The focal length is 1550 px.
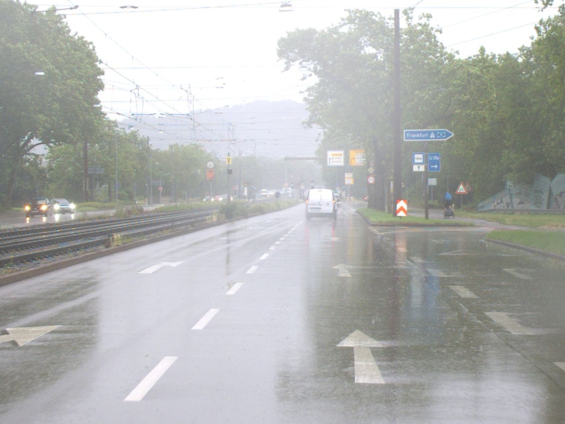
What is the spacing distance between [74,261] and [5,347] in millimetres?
14736

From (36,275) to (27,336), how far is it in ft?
31.1

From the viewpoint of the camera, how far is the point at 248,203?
79407 millimetres

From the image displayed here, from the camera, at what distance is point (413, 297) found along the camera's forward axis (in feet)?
254

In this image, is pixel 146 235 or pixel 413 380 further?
pixel 413 380

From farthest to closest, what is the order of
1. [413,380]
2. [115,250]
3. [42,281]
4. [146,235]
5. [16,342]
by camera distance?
[413,380] > [146,235] > [115,250] > [42,281] > [16,342]

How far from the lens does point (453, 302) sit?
7728 centimetres

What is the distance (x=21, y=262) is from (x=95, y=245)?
419 centimetres

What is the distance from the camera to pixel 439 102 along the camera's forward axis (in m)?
77.2

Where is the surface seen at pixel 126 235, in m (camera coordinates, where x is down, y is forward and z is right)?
(0.59, 39.29, -3.94)

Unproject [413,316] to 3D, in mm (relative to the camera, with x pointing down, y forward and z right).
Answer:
(5193, 77353, 6537)

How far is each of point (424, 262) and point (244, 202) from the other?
9.69m

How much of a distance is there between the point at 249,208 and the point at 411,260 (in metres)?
9.85

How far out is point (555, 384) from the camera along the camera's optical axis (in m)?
36.5

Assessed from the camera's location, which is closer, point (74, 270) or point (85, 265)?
point (74, 270)

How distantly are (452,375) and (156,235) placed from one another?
34.6 m

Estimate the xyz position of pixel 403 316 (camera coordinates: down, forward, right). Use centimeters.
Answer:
(519, 7736, 605)

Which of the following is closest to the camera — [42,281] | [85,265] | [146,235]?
[42,281]

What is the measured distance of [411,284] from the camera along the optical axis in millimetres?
74004

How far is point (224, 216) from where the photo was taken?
68.1 metres

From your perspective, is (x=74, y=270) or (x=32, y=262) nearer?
(x=74, y=270)

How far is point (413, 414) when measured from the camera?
252 ft

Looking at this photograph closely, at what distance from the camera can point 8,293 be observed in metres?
23.1
